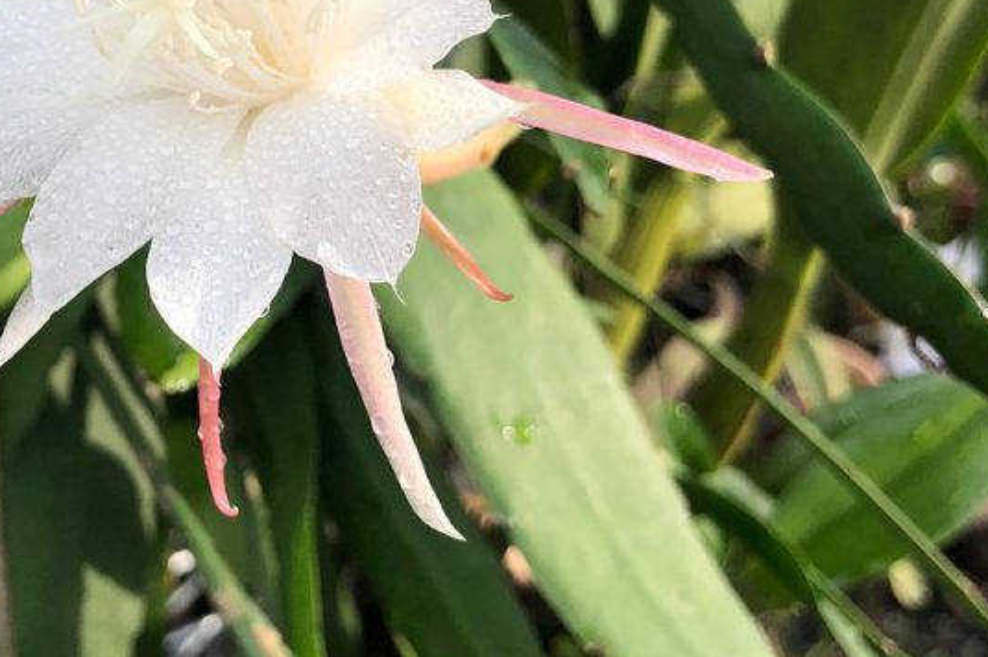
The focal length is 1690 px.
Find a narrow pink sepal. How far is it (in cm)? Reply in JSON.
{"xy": [628, 135], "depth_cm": 26.1}
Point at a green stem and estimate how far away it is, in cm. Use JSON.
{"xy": [822, 454], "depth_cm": 36.9}
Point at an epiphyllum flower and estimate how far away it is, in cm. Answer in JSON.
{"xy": [240, 13], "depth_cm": 27.9}
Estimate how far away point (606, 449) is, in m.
0.37
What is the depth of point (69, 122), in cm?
26.1
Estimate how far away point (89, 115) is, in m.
0.26
